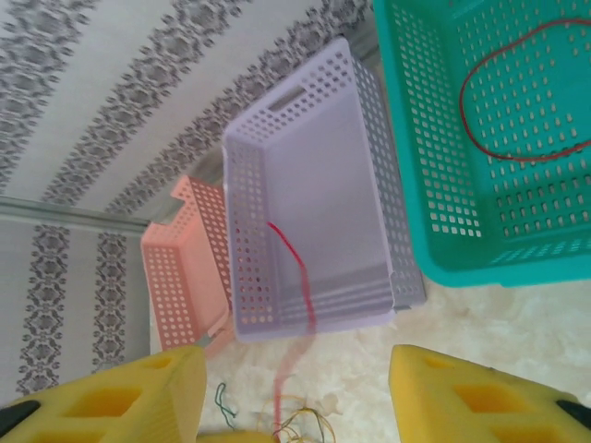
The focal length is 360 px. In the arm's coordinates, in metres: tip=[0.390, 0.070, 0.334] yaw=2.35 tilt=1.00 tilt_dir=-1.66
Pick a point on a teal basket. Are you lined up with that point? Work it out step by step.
Teal basket: at (491, 221)
Spot straight below the gripper: (556, 327)
Offset right in the image ≈ -0.038 m
Offset up in the image ≈ 0.102 m
Image right, in the arm's axes = (cos(yaw), sin(yaw)) = (cos(2.35), sin(2.35)) = (-0.703, 0.711)
Image up, in the arm's axes = (-sin(yaw), cos(yaw)) = (-0.711, -0.703)
Move = offset right × image right + offset up × image up = -0.038 × (-0.703, 0.711) + 0.102 × (-0.711, -0.703) = (-0.046, -0.099) m
New position = tip + move = (0.390, 0.070) + (-0.046, -0.099) = (0.344, -0.029) m
Distance to move = √((-0.046)² + (-0.099)²) = 0.109 m
Lined up (within 0.02 m)? 0.109 ≥ 0.02, so no
